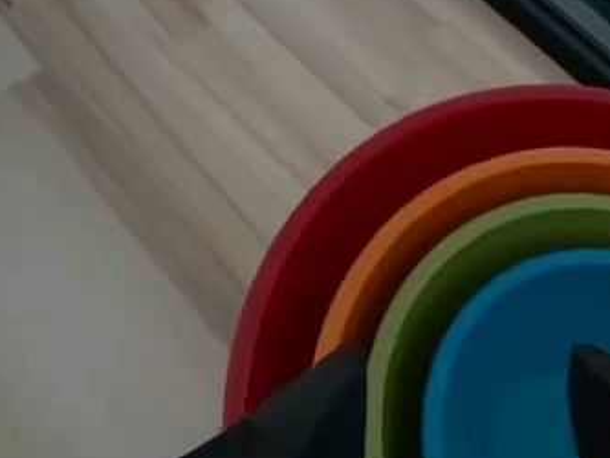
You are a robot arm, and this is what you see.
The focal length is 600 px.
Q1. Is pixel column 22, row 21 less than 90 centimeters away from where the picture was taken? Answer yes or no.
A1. Yes.

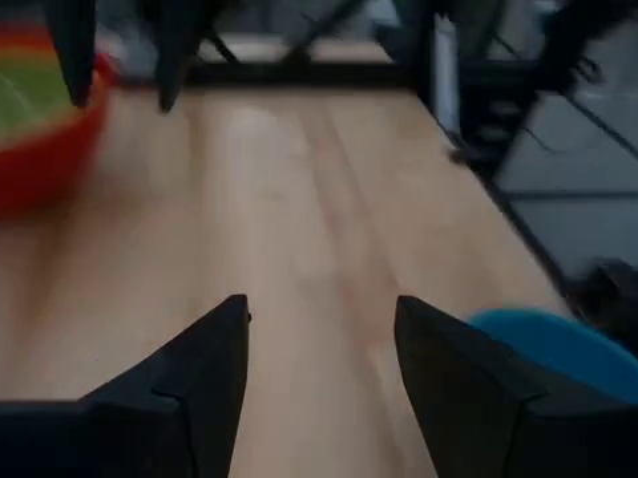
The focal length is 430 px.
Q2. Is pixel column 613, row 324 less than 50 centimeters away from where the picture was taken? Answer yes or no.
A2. Yes.

